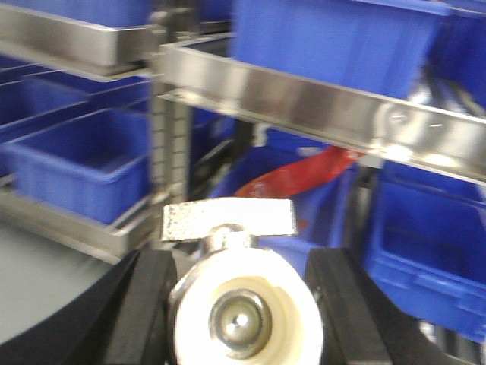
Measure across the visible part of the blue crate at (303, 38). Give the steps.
True size ≈ 31.7 cm
Edge pixels: (236, 33), (427, 50)
Apparent size = √((427 - 236)² + (50 - 33)²) = 192 px
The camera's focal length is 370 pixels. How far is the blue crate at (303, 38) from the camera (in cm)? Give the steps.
Distance from the camera = focal length × true size / apparent size = 370 × 31.7 / 192 = 61.1 cm
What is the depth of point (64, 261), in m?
1.22
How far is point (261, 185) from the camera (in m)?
1.12
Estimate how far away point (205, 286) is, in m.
0.10
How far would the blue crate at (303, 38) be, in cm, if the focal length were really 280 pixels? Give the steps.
Distance from the camera = focal length × true size / apparent size = 280 × 31.7 / 192 = 46.2 cm
